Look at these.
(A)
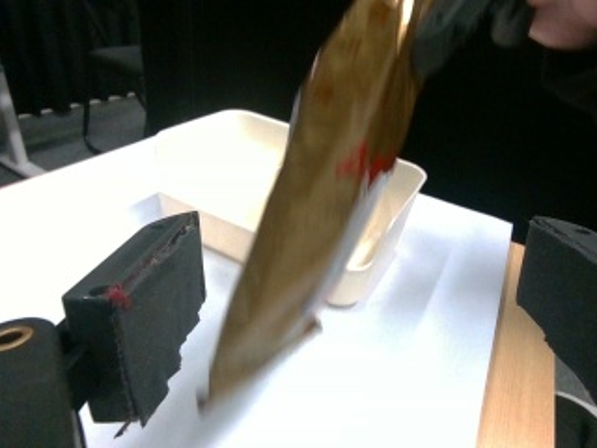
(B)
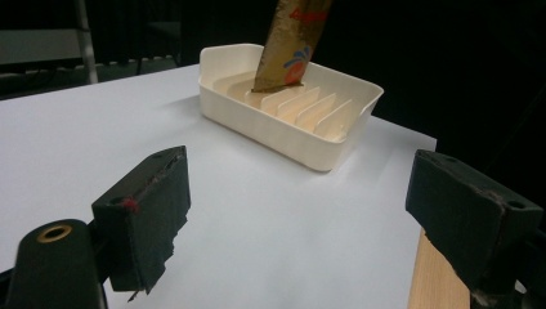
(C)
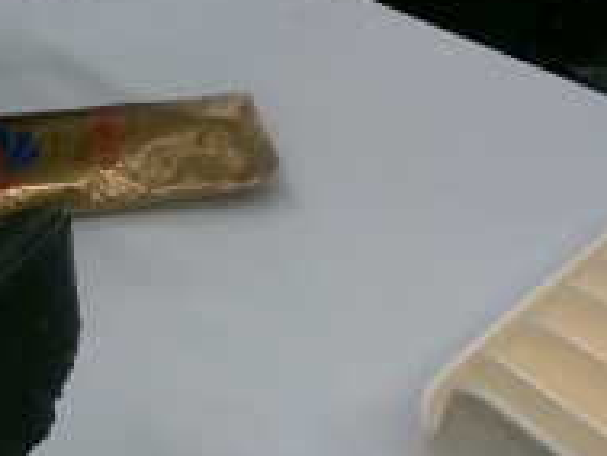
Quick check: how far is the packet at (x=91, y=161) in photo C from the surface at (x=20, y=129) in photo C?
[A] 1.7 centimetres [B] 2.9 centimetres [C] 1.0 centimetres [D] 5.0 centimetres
D
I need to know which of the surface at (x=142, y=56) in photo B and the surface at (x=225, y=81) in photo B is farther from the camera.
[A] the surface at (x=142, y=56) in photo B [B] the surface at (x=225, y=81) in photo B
A
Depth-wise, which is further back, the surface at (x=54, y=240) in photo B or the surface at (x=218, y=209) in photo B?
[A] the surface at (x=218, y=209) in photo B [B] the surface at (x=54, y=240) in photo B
A
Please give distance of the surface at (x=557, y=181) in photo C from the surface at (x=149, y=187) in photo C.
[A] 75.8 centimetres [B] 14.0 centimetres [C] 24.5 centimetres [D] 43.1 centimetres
C
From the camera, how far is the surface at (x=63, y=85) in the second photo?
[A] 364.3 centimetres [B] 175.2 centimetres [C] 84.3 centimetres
B
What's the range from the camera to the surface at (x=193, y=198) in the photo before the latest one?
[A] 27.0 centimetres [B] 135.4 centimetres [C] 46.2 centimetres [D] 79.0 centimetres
A
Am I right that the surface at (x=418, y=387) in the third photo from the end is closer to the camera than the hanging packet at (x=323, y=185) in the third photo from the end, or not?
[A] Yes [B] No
B
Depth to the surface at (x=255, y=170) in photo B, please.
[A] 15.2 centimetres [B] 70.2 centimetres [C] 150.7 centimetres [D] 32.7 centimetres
D
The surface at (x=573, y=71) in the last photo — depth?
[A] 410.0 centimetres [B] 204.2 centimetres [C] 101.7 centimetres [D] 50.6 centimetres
B
